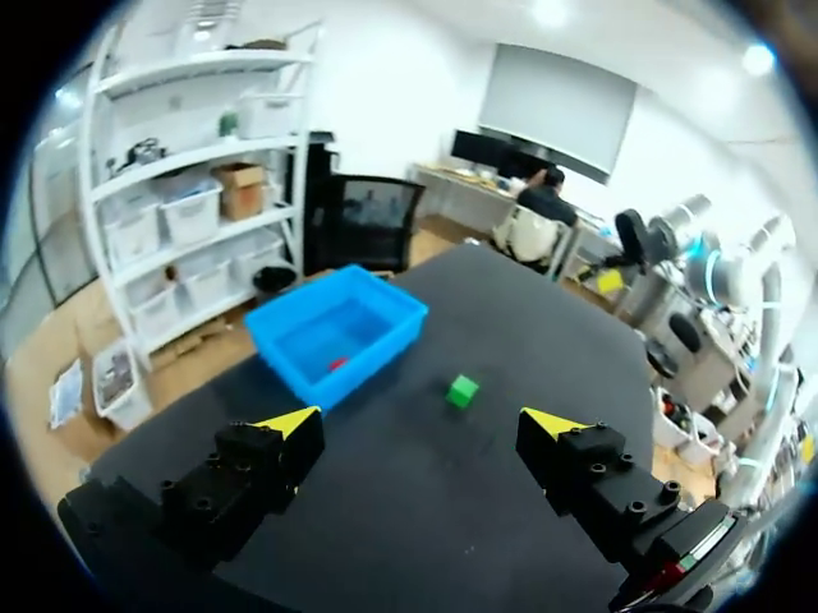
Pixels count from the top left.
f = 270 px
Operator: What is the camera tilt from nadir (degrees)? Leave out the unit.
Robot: 54
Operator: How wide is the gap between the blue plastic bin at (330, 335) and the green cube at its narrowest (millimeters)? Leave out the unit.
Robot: 90
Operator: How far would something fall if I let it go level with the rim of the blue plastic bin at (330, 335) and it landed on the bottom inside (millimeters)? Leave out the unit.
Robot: 68
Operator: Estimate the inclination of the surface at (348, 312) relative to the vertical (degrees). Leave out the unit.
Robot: 87
